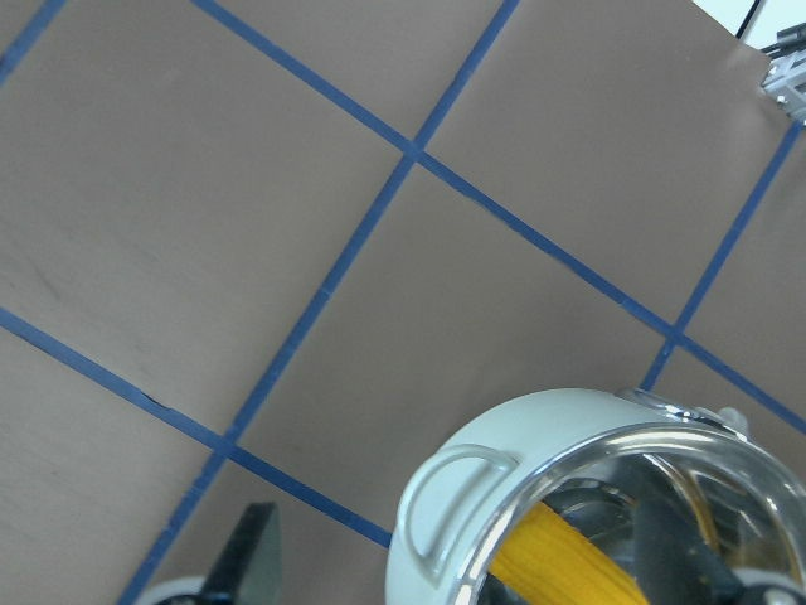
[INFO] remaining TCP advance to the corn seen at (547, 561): 5.9 inches
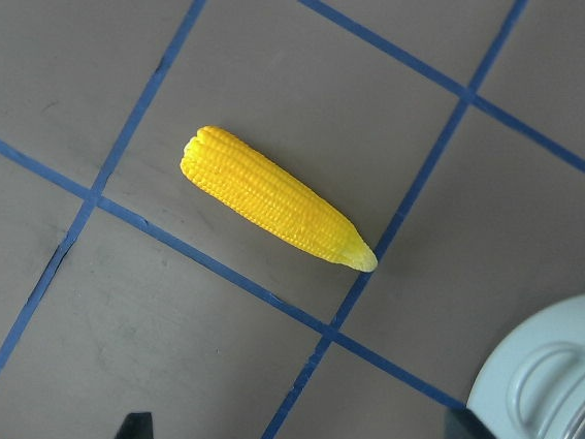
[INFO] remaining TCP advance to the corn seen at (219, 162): 8.6 inches
